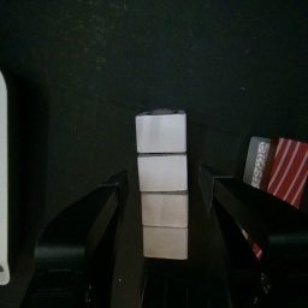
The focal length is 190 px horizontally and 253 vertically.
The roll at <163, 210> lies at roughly 14.0 cm from the camera.
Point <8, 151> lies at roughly 16.3 cm from the camera.
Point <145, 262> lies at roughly 19.8 cm from the camera.
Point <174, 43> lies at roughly 16.0 cm from the camera.
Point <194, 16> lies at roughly 15.4 cm from the camera.
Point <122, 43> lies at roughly 16.6 cm from the camera.
